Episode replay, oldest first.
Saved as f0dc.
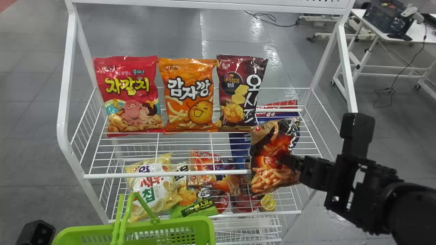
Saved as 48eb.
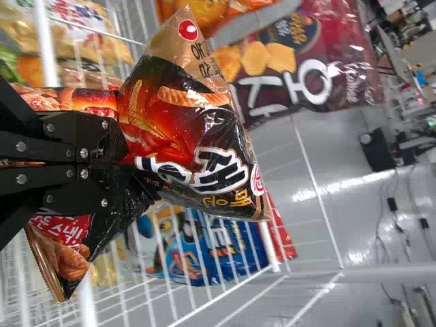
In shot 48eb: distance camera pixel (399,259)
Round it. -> 3.3 metres.
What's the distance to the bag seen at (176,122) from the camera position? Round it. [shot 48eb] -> 0.2 metres.
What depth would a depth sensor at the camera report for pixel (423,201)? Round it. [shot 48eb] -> 4.5 metres.
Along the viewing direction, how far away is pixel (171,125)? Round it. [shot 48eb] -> 0.2 metres.
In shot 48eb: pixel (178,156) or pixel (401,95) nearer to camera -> Pixel (178,156).
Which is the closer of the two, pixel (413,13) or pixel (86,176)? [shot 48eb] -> Pixel (86,176).
